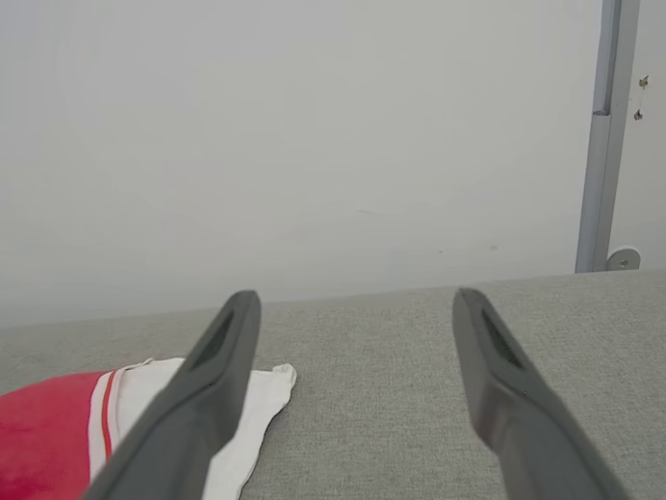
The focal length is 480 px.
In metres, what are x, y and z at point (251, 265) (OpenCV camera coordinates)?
(-0.100, 0.019, 0.598)

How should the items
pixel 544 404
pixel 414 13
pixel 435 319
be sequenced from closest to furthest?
pixel 544 404 < pixel 435 319 < pixel 414 13

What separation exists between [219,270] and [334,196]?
174mm

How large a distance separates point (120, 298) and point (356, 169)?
347mm

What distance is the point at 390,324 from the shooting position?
1.293ft

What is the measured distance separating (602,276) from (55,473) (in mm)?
440

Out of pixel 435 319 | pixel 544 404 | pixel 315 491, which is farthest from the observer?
pixel 435 319

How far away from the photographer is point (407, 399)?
316 millimetres

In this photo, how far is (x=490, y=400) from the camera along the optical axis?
0.081 m

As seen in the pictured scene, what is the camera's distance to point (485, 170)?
534mm

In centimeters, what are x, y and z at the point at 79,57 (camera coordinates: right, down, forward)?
(-26.3, -20.0, 48.6)

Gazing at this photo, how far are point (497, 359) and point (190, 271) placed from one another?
0.560 meters

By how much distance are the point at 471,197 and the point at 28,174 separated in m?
0.511

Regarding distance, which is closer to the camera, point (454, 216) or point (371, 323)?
point (371, 323)

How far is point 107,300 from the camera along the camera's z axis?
0.626 meters

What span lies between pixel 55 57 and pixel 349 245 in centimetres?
37.7

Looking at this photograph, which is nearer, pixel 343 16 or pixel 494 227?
pixel 343 16

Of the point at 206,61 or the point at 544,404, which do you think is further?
the point at 206,61

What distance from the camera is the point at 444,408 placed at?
11.98 inches

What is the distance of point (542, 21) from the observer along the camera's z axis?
1.504 feet

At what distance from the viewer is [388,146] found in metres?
0.525

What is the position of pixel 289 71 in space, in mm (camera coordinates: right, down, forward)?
(-45, -186, 489)

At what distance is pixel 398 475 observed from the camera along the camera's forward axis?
10.58 inches
